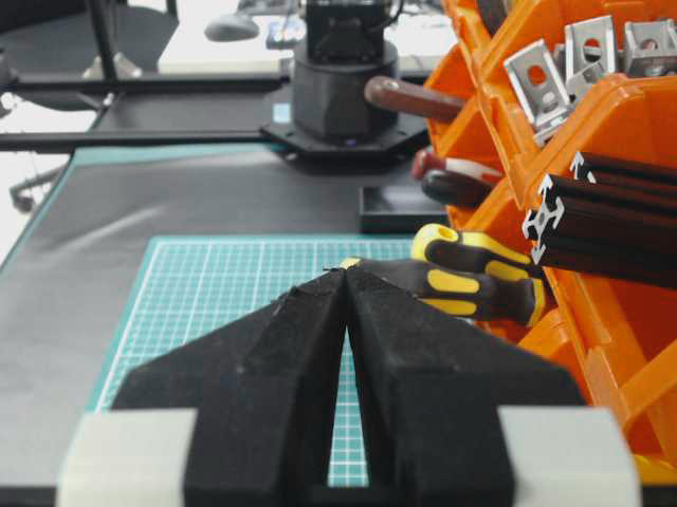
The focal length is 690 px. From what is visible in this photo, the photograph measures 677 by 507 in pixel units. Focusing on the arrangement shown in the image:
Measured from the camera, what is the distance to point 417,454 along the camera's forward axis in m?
0.073

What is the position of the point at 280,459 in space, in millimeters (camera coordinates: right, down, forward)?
(-6, 22, 75)

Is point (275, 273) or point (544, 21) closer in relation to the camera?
point (544, 21)

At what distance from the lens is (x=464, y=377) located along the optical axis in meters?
0.085

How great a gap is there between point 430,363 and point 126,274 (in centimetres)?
52.2

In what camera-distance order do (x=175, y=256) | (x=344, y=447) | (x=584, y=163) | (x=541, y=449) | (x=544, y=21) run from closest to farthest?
1. (x=541, y=449)
2. (x=584, y=163)
3. (x=544, y=21)
4. (x=344, y=447)
5. (x=175, y=256)

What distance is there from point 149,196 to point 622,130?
52.6 centimetres

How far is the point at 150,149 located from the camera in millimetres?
734

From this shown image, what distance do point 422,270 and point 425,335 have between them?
198 mm

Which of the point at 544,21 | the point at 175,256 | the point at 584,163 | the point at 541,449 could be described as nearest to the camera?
the point at 541,449

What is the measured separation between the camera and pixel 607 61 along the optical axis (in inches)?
10.23

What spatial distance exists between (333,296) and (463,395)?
0.049m

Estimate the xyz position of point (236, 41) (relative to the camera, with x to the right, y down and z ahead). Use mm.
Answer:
(-143, -323, 1001)

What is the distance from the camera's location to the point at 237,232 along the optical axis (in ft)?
2.033

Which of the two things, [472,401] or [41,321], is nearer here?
[472,401]

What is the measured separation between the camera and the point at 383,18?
0.644 metres

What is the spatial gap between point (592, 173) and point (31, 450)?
394 millimetres

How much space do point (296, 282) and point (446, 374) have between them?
0.481 metres

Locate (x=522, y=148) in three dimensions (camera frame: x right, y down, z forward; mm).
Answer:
(71, -44, 262)

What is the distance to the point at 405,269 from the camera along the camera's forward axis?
0.297 metres

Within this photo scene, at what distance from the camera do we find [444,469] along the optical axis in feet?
0.230

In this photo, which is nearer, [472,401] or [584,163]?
[472,401]

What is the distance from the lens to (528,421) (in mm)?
73
